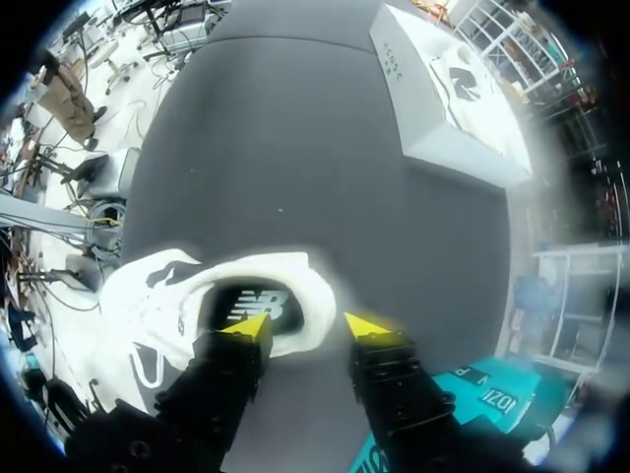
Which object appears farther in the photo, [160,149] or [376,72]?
[376,72]

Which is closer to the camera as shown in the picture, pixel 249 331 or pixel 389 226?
pixel 249 331

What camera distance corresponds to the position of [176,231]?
221 mm

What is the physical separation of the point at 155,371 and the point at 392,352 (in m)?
0.328

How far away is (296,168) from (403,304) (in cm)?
22.1

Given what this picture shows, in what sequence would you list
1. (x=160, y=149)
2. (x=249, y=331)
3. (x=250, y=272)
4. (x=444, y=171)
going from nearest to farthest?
1. (x=249, y=331)
2. (x=250, y=272)
3. (x=160, y=149)
4. (x=444, y=171)

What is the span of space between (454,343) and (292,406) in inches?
10.75

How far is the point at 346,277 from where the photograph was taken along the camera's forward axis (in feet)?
0.786

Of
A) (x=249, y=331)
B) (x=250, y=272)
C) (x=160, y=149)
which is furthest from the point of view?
(x=160, y=149)

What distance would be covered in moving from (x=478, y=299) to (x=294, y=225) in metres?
0.339

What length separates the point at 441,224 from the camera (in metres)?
0.261

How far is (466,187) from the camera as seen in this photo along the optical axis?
10.82 inches

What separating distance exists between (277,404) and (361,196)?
0.301 m

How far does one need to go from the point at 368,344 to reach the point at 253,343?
48 mm

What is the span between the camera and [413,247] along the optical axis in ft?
0.829

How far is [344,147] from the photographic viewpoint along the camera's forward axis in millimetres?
253

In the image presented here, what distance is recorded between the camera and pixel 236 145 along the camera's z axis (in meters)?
0.237

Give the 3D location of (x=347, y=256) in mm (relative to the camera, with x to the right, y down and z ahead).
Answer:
(46, 21, 242)

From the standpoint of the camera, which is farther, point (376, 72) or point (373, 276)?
point (376, 72)

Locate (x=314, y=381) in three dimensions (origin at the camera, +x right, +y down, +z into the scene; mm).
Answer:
(8, 186, 224)

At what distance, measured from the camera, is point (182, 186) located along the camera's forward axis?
0.740ft

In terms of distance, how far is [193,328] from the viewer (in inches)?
4.63

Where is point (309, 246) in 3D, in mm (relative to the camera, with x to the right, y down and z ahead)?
(1, 9, 238)
